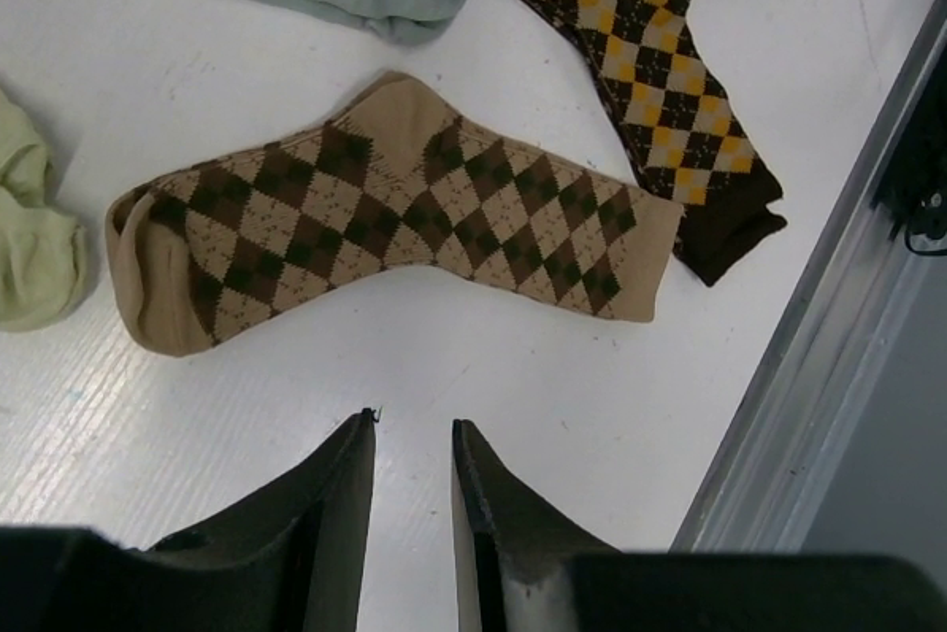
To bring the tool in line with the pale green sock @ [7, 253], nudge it left.
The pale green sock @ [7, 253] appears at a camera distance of 10.1 inches.
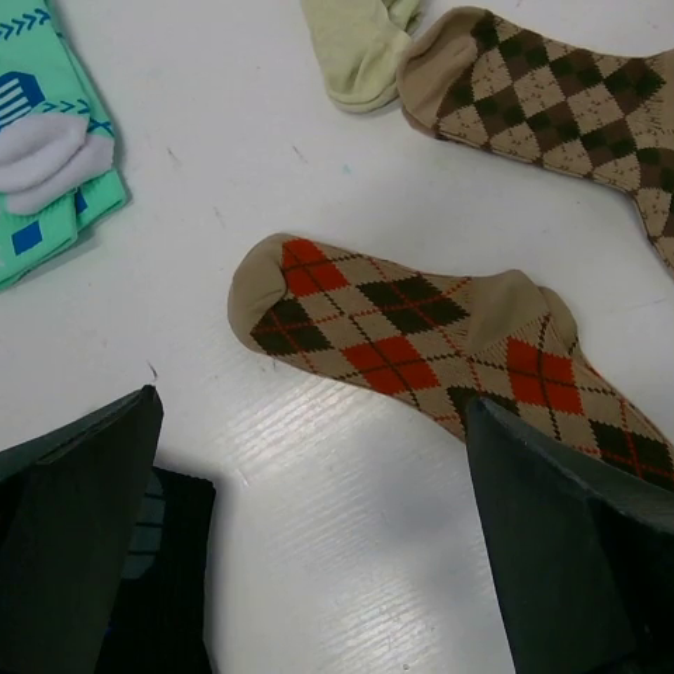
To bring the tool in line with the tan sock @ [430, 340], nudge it right.
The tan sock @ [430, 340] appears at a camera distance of 12.0 inches.
